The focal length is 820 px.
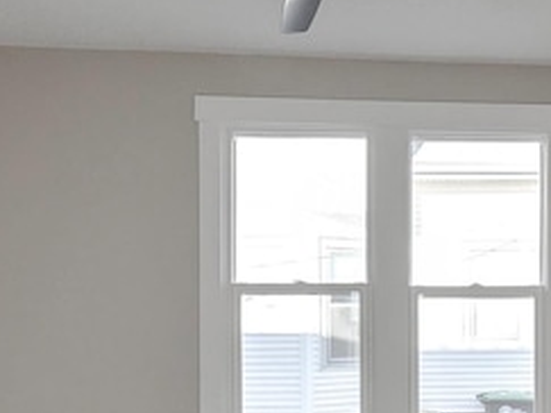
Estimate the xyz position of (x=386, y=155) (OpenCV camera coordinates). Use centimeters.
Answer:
(55, -25, 399)

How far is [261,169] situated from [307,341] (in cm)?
87

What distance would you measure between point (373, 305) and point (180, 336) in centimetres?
94

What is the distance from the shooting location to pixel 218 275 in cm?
401

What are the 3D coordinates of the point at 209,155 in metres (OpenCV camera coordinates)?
(-0.30, -0.24, 4.08)

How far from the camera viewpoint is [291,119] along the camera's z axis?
4.06 metres

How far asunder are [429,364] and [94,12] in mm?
2171

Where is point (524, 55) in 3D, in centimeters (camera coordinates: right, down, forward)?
(119, -72, 384)

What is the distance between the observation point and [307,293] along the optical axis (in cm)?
398

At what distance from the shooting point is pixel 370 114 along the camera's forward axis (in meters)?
4.01

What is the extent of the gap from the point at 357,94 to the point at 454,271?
99 centimetres

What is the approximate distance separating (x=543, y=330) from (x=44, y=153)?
256 centimetres

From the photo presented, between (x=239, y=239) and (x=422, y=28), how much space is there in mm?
1331

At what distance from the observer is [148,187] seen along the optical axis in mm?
4112

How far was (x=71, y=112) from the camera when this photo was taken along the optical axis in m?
4.20

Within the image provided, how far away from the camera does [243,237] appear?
4.08 m

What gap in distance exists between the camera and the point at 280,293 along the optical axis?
400 centimetres

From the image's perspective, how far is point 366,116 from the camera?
4.01 m
